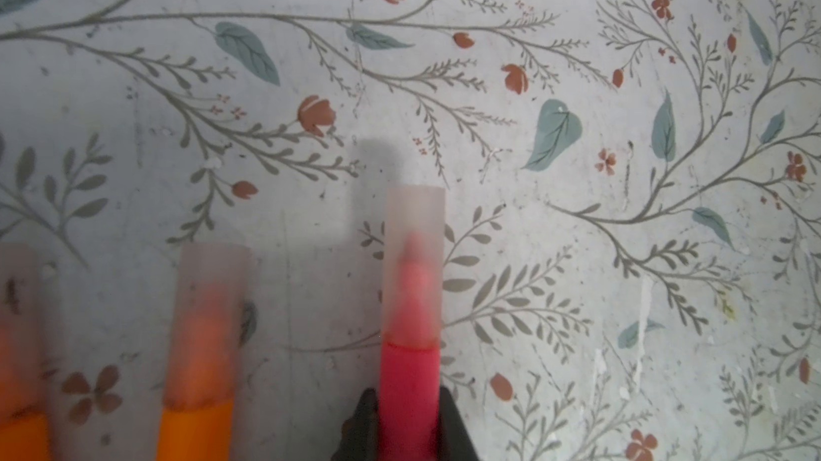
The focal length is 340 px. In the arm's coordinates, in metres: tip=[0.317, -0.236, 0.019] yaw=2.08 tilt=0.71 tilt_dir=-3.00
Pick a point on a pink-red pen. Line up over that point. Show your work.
Pink-red pen: pixel (409, 414)
Spot straight below the gripper: (403, 404)
Error right in the picture ≈ -0.004 m
Error up in the picture ≈ 0.003 m
Picture right, in the arm's axes = (cos(yaw), sin(yaw)) = (cos(2.08), sin(2.08)) = (-0.487, 0.873)
Picture up, in the arm's axes = (-sin(yaw), cos(yaw)) = (-0.873, -0.487)
Move = error right × picture right + error up × picture up = -0.004 × (-0.487, 0.873) + 0.003 × (-0.873, -0.487) = (-0.001, -0.005) m
Target = tip + move = (0.317, -0.236) + (-0.001, -0.005) = (0.316, -0.241) m
Length of the move = √((-0.001)² + (-0.005)²) = 0.005 m
Lined up already (within 0.02 m)? 0.005 < 0.02, so yes
